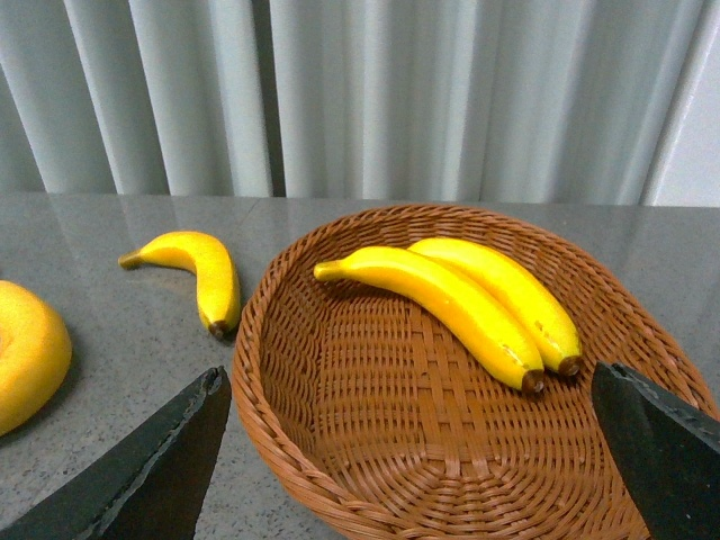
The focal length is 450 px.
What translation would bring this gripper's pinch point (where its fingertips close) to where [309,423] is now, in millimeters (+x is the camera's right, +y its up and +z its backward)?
(-38, -66, -167)

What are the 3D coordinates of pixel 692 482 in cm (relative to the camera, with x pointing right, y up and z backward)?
(5.5, -3.5, -7.4)

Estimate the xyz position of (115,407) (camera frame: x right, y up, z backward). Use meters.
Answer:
(-0.165, -0.089, -0.299)

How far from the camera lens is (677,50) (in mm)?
542

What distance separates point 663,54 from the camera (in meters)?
0.55

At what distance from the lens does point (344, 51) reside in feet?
1.90

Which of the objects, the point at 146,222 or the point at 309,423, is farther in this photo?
the point at 146,222

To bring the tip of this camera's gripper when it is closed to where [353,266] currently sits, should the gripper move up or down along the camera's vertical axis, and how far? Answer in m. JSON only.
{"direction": "up", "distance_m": 0.030}

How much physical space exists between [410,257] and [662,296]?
25.6 cm

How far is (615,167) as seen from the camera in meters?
0.63

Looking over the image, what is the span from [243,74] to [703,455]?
0.61 meters

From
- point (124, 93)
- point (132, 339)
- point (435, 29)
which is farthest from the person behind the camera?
point (124, 93)

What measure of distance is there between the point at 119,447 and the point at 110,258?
1.562 feet

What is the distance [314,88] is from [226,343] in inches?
15.45

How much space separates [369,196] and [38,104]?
0.47m

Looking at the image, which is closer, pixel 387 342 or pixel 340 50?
pixel 387 342

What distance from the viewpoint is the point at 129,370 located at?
1.083 ft

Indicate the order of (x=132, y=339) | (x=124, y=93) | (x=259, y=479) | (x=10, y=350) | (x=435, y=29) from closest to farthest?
(x=259, y=479)
(x=10, y=350)
(x=132, y=339)
(x=435, y=29)
(x=124, y=93)

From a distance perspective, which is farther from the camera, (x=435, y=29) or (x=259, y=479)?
(x=435, y=29)

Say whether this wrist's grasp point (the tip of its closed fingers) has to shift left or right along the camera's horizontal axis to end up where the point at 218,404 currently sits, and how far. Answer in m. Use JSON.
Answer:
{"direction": "left", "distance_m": 0.037}

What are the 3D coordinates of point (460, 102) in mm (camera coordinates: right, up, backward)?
(131, 226, -584)

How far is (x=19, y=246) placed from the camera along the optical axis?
509 millimetres

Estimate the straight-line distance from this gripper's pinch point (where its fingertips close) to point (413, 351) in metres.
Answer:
0.23

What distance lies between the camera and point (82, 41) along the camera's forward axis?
553mm

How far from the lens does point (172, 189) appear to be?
66.4 cm

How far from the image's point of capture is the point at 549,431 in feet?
0.88

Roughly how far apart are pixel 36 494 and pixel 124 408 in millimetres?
65
